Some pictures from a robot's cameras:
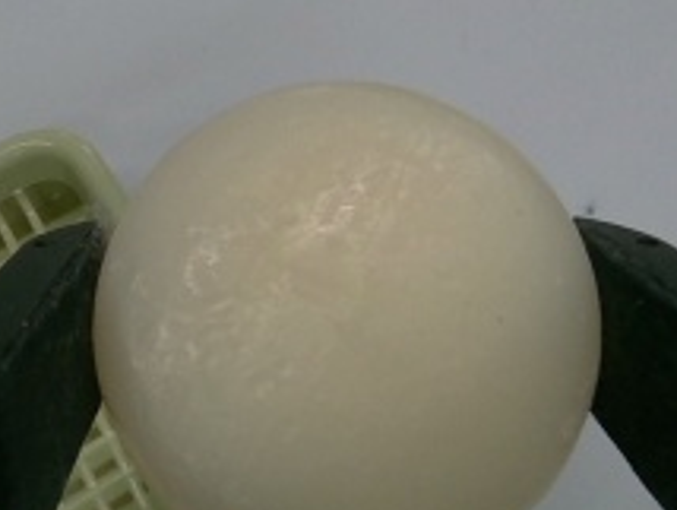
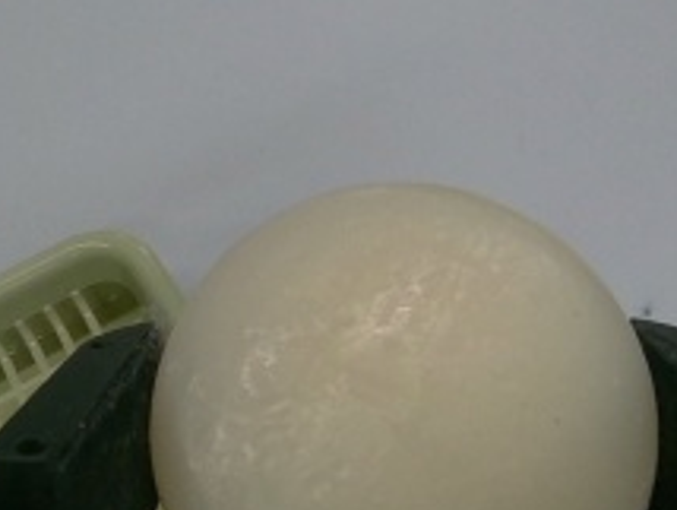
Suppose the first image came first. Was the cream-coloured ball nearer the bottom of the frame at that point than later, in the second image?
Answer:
No
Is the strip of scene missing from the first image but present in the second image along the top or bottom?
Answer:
Top
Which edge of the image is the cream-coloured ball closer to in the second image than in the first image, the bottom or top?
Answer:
Bottom
